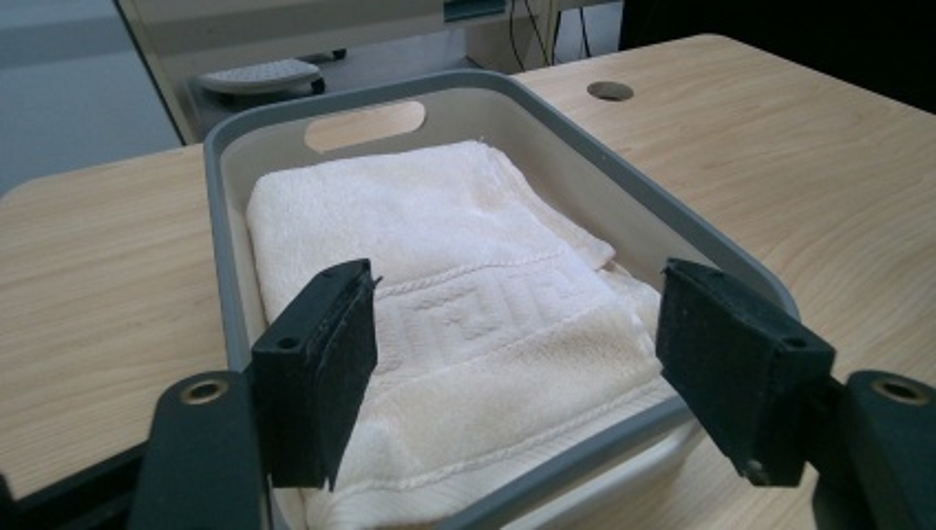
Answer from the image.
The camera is 221 millimeters above the tabletop.
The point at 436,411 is 51 millimeters above the tabletop.
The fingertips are 137 millimeters off the tabletop.
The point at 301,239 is 68 millimeters above the tabletop.
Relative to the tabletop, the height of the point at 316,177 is 68 millimeters.
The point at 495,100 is 74 millimeters above the tabletop.
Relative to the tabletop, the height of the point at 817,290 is 0 millimeters.
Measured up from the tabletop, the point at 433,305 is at 59 millimeters.
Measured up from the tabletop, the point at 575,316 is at 55 millimeters.
